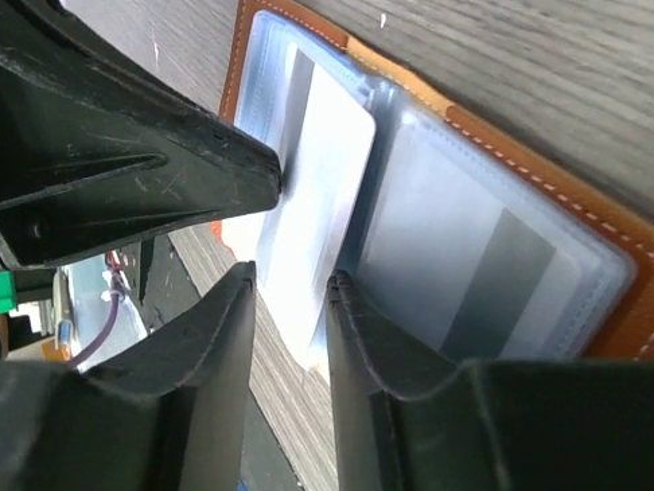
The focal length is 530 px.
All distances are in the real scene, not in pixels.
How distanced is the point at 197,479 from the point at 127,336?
0.411m

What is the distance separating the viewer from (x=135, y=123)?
0.449ft

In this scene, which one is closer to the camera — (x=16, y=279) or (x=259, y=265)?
(x=259, y=265)

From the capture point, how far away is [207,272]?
0.876ft

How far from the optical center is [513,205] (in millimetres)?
98

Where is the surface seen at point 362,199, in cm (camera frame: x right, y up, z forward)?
(0.9, 1.2, 13.7)

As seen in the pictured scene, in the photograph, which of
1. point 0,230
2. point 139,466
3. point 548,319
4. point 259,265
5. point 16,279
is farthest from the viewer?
point 16,279

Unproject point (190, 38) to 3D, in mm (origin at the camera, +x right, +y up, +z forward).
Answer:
(-64, 98, 240)

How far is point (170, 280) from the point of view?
1.067 ft

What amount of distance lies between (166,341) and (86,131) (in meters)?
0.077

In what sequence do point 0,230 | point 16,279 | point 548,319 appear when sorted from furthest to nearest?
1. point 16,279
2. point 0,230
3. point 548,319

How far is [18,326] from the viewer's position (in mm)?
1285

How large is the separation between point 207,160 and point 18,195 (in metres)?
0.052

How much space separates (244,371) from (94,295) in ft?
1.712

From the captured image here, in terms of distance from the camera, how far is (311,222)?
153mm

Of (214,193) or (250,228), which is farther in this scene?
(250,228)

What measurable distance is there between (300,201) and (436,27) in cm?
6.3

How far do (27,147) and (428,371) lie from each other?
0.399ft

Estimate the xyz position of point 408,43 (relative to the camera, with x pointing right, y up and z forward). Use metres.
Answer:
(0.019, 0.048, 0.124)

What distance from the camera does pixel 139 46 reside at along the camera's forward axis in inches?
12.26

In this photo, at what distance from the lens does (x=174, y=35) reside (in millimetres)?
256

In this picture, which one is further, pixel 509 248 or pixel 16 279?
pixel 16 279

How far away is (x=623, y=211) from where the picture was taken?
0.284ft
